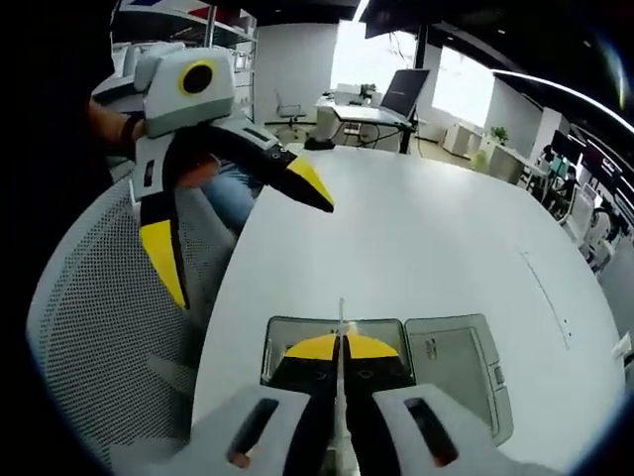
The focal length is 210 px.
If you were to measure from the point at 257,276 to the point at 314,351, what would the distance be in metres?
0.187

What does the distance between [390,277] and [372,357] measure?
19.8cm

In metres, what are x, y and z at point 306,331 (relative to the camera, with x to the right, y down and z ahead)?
(-0.023, 0.079, 0.167)

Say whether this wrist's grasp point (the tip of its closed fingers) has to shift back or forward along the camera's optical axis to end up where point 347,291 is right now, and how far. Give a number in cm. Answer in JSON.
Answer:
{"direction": "forward", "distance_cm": 12.0}

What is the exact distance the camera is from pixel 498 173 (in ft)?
9.522

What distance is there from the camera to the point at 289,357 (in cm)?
7.8

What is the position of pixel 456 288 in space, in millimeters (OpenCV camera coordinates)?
(178, 70, 260)

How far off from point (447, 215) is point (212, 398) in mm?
499

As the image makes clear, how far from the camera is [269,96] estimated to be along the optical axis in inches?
139.51

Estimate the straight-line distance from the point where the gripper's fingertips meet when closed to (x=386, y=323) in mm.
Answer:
63

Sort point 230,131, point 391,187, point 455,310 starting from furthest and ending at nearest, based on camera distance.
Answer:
point 391,187, point 455,310, point 230,131

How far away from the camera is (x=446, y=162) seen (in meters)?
3.224

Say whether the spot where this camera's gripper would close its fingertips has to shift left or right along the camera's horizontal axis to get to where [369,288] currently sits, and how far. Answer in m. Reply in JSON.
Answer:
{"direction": "right", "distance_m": 0.033}

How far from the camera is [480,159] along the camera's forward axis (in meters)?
3.023

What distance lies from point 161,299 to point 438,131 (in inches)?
206.82

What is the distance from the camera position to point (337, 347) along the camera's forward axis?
0.305 ft

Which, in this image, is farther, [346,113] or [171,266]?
[346,113]

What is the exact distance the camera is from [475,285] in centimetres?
26.6

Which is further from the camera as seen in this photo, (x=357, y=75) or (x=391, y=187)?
(x=357, y=75)

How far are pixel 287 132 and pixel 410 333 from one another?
13.477 ft

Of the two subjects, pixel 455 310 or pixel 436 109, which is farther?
pixel 436 109

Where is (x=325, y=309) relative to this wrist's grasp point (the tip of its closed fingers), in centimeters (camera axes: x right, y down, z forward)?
(-2.1, 2.3, 9.7)

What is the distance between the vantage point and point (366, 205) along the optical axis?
0.395 metres

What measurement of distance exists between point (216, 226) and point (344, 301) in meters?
0.204

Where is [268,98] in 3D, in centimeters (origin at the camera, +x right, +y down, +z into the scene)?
(-139.2, -303.3, 357.2)

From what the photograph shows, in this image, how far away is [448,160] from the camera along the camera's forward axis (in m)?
3.339

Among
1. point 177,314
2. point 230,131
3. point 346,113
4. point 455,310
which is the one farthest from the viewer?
point 346,113
